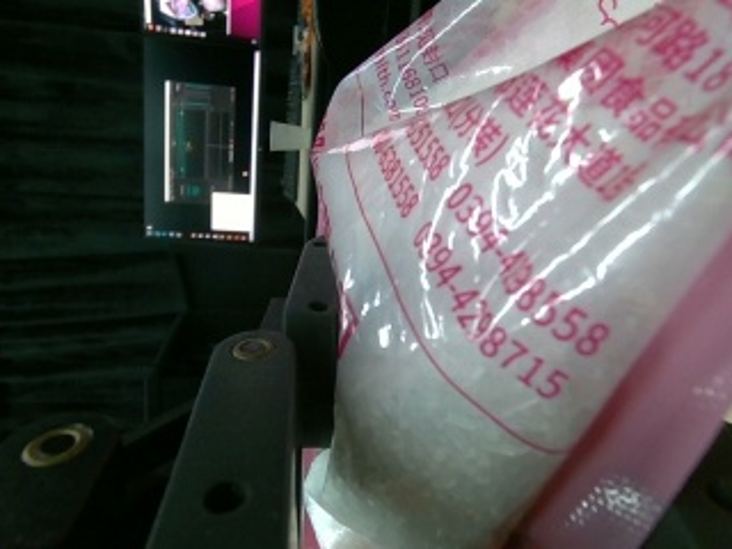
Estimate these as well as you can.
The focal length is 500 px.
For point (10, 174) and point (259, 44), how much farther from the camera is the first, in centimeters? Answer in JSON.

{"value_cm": 31}

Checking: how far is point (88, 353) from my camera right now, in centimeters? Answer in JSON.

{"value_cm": 228}

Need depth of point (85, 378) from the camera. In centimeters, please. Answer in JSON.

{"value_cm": 230}

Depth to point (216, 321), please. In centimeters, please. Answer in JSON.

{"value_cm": 209}

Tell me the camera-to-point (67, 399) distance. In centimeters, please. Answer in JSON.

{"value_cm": 231}

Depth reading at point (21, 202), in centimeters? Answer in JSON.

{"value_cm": 211}

